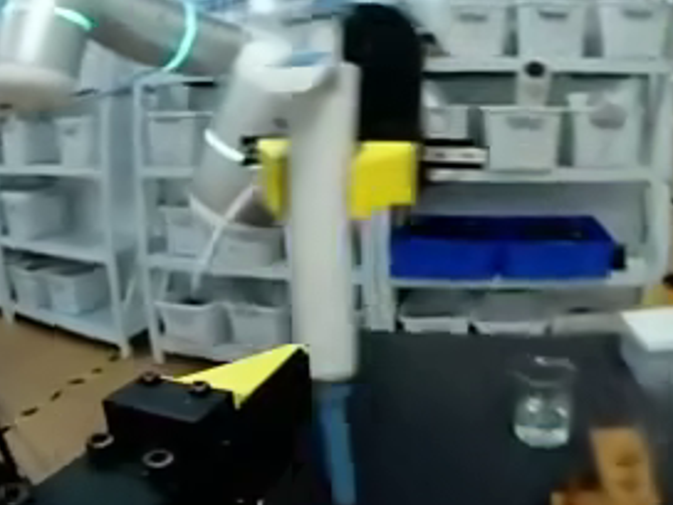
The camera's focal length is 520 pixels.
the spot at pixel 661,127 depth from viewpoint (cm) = 192.4
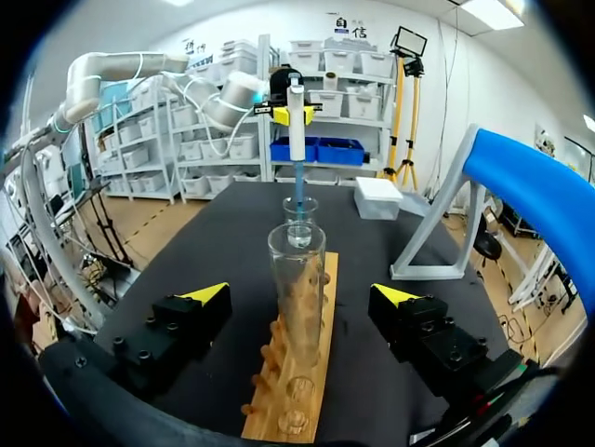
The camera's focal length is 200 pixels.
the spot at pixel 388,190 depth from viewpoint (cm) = 46.8
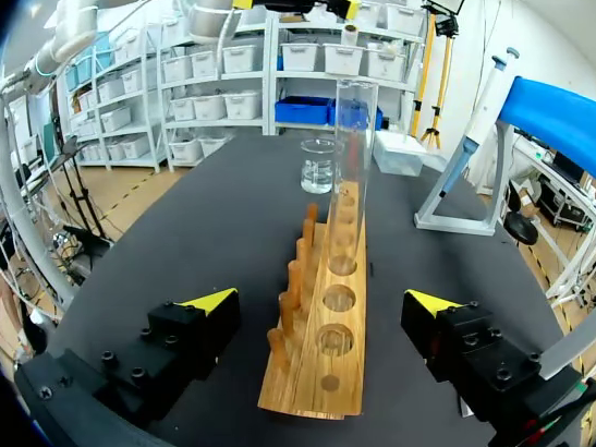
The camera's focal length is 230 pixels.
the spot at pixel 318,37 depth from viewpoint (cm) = 154.4
